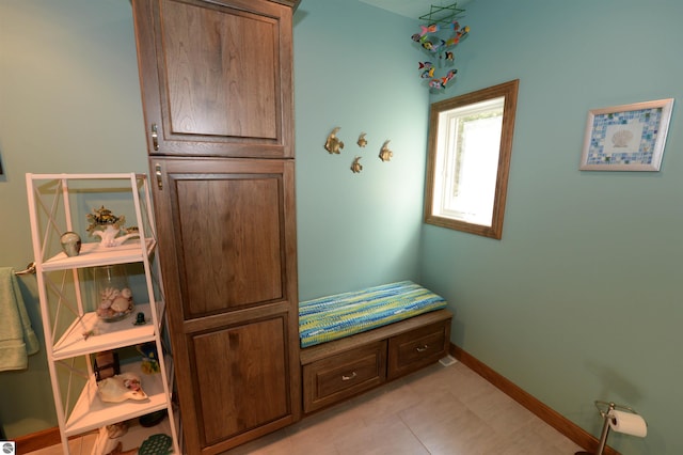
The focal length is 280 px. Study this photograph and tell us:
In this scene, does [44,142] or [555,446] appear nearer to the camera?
[44,142]

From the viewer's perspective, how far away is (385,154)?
2.20 metres

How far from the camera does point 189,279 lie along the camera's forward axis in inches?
48.3

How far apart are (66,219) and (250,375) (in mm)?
1204

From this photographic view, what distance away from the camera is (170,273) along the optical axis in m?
1.18

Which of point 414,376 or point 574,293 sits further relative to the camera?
point 414,376

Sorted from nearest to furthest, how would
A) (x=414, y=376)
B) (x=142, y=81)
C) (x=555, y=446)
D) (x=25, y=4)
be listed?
(x=142, y=81) → (x=25, y=4) → (x=555, y=446) → (x=414, y=376)

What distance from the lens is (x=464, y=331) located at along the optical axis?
88.1 inches

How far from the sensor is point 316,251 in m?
2.09

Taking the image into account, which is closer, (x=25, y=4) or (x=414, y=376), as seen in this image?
(x=25, y=4)

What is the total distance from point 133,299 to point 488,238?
230cm

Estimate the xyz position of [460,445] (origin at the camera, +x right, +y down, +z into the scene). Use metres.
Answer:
(0.68, 1.25, 1.58)

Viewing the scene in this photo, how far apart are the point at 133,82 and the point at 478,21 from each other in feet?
7.00

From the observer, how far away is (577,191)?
58.9 inches

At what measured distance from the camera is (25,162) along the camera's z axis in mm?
1311

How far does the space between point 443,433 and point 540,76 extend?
2.17m

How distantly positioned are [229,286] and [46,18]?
1.46 metres

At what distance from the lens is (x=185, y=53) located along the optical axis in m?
1.07

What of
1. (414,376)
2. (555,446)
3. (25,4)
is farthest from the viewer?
(414,376)

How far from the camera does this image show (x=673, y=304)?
1232 mm

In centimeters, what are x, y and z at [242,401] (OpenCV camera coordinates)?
(-51, 90, 144)

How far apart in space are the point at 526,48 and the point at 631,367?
1807 millimetres

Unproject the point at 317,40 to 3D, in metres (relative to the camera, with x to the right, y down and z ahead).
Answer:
(-0.16, -1.22, 1.80)
